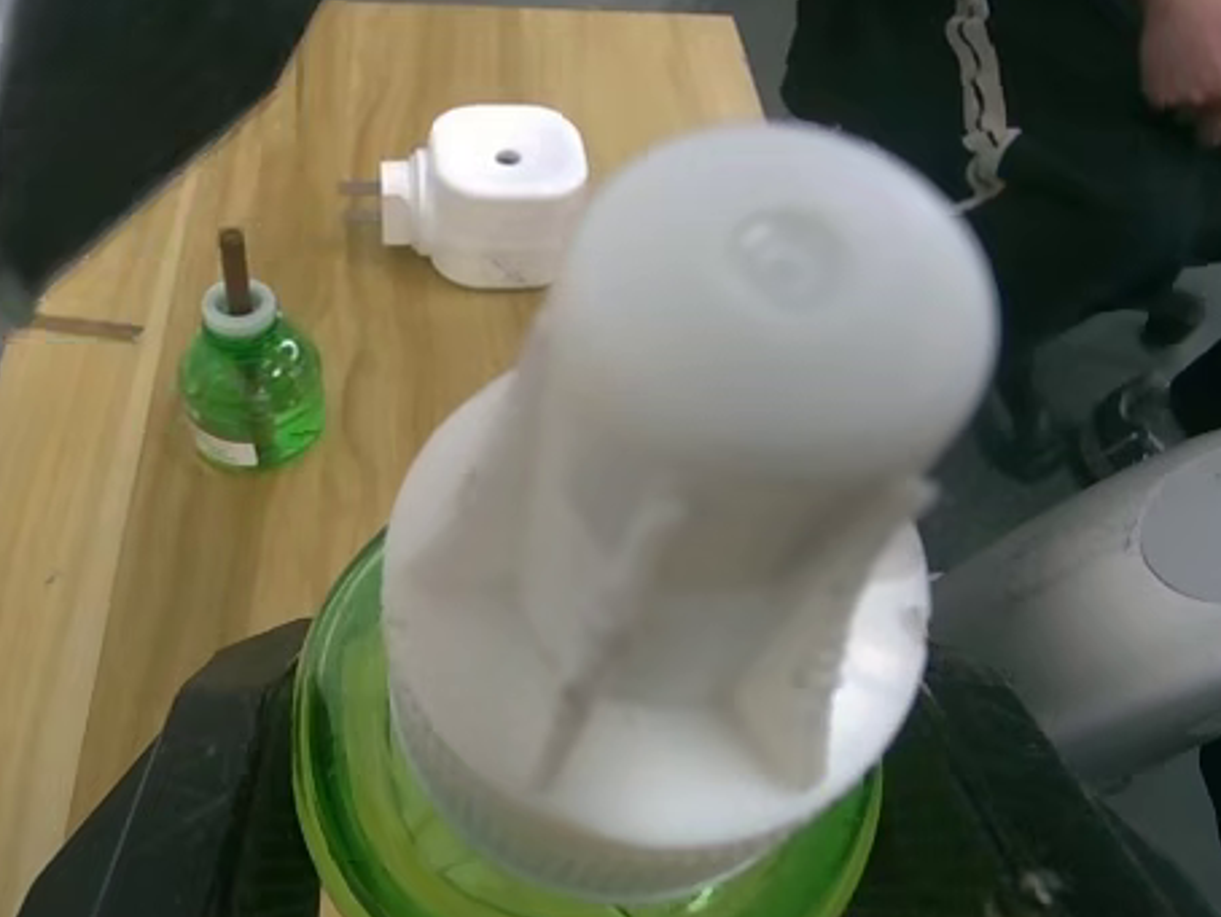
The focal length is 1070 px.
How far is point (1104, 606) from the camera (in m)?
0.35
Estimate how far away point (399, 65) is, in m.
0.46
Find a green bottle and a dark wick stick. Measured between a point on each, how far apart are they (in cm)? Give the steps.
Green bottle: at (251, 391), depth ≈ 30.7 cm
Dark wick stick: at (235, 262), depth ≈ 28.6 cm
Difference across the image ≈ 3.2 cm
Depth difference = 30.7 - 28.6 = 2.1 cm
Total distance = sqrt(difference across the image^2 + depth difference^2) = sqrt(3.2^2 + 2.1^2) = 3.8 cm
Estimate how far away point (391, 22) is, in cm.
48.2
